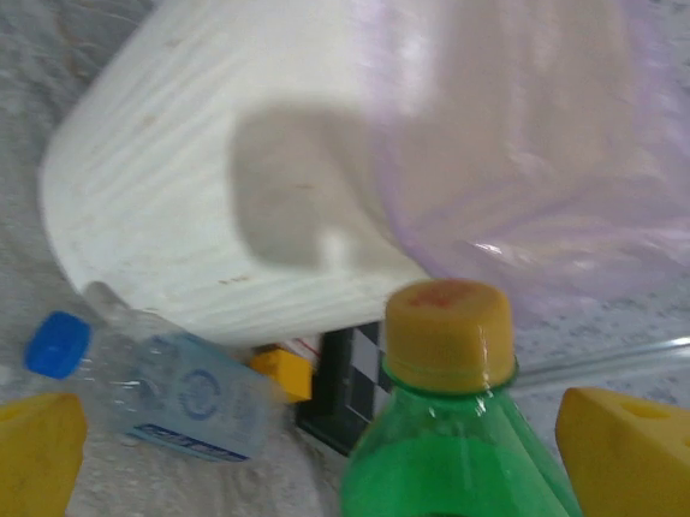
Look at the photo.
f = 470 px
the depth move for the green bottle to reach the blue label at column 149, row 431, relative to the camera, is farther
In image terms, to be aligned with the gripper, the green bottle must travel to the left.
Moving the green bottle over to the blue label requires a horizontal shift in the frame to the left.
